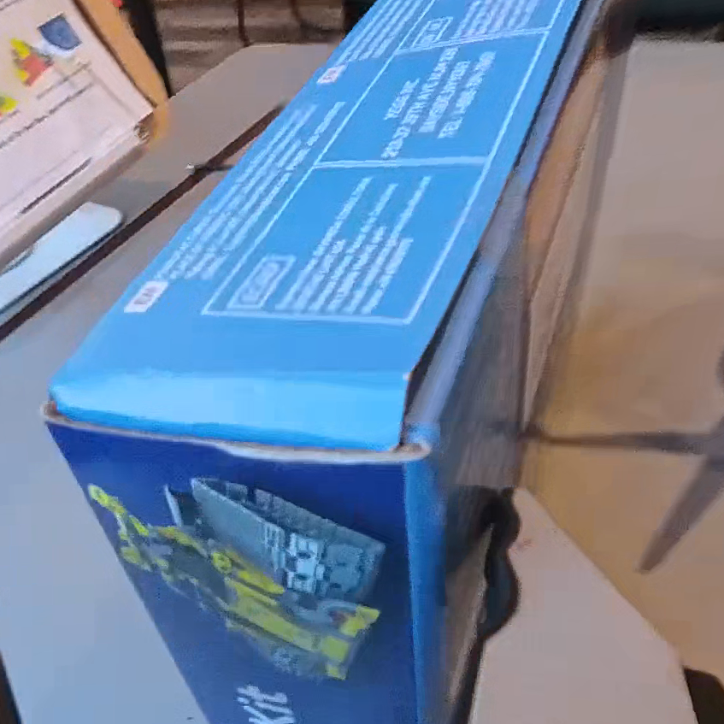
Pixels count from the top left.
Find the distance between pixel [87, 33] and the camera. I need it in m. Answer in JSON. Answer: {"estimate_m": 0.607}
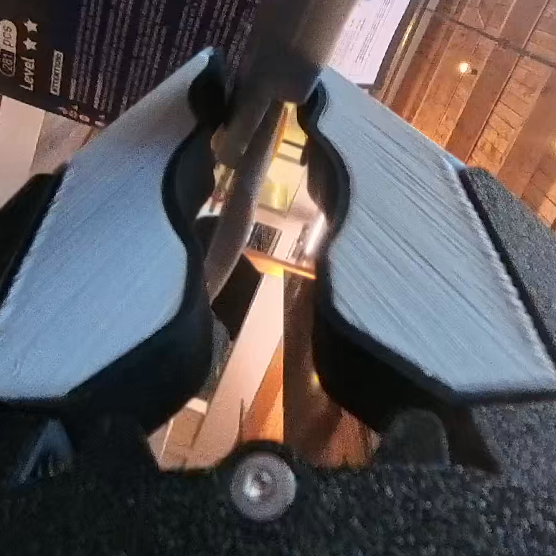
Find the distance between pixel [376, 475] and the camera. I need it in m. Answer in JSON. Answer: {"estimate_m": 0.059}
